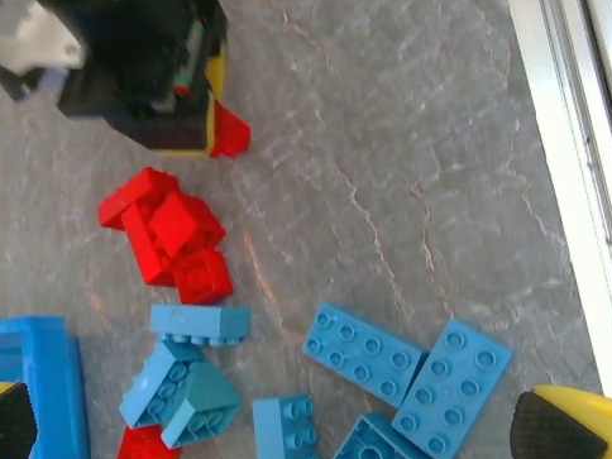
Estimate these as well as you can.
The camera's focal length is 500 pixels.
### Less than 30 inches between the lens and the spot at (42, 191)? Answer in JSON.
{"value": true}

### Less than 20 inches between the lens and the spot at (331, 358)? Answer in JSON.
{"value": true}

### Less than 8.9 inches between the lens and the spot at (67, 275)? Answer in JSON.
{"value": false}

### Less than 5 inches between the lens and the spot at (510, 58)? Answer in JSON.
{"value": false}

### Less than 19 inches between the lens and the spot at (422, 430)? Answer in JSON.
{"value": true}

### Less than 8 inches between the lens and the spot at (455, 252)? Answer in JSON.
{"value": false}

